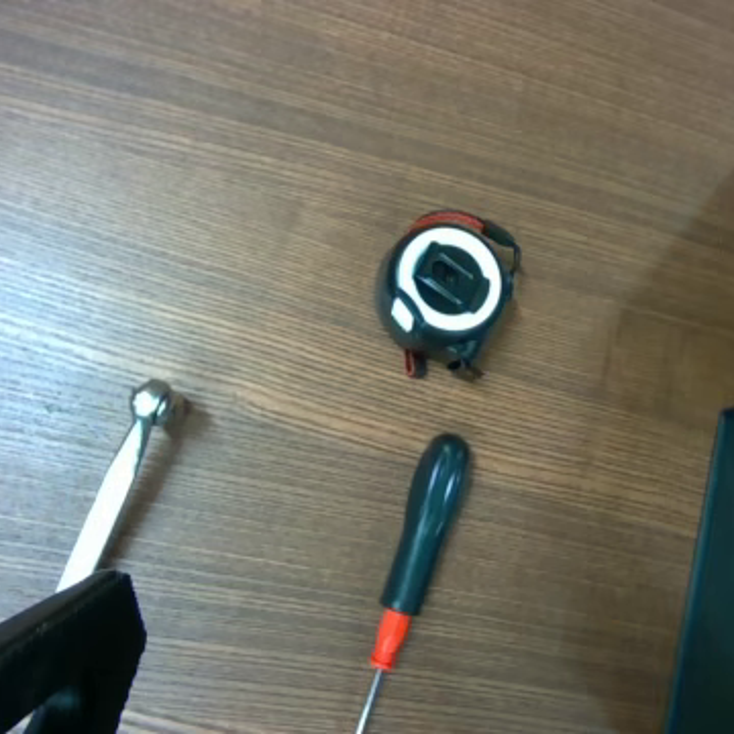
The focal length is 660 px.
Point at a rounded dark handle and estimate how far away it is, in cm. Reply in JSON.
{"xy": [441, 478], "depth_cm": 27.8}
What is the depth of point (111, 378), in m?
0.273
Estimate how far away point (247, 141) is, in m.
0.304
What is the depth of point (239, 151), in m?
0.302
